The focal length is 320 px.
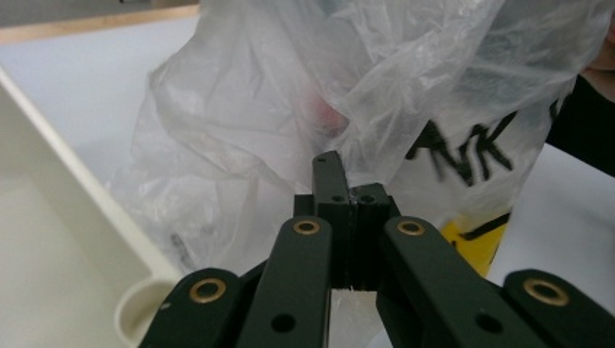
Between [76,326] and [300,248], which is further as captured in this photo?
[76,326]

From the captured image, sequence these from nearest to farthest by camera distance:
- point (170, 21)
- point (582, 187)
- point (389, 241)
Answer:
1. point (389, 241)
2. point (582, 187)
3. point (170, 21)

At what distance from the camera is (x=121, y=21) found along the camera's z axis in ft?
1.298

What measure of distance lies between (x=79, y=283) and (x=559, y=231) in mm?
322

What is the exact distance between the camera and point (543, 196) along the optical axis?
27.2cm

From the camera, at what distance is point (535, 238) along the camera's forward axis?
0.774ft

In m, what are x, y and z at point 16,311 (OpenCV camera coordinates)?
(-0.129, 0.061, 0.139)

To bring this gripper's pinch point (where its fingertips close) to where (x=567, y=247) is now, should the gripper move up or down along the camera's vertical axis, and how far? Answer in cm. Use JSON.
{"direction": "down", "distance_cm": 4.8}

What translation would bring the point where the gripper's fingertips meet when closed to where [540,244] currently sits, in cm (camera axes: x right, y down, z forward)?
(16.3, 4.5, 11.8)

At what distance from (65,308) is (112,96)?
0.183 m

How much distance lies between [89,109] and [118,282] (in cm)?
17.4

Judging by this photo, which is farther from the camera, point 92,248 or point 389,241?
point 92,248

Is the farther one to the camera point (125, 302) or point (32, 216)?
point (32, 216)

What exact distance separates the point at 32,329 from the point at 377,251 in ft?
0.507

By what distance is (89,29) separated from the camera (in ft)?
1.199

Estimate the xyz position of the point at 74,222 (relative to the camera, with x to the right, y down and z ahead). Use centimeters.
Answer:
(-10.8, 2.2, 14.5)

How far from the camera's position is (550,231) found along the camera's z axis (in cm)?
24.3

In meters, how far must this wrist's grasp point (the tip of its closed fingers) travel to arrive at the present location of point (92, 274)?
0.131

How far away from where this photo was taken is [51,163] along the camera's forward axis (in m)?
0.120

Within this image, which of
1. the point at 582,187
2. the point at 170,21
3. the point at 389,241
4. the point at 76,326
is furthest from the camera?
the point at 170,21

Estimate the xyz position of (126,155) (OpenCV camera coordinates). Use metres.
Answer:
(-0.127, -0.013, 0.221)

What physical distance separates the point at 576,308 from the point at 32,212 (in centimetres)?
23.0

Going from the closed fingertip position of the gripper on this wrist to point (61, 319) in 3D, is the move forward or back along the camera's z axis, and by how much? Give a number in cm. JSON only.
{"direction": "forward", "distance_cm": 2.6}

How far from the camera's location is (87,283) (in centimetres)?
15.2

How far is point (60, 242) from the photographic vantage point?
0.163 m

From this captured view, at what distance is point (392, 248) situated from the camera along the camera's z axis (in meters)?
0.071

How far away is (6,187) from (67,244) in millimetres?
57
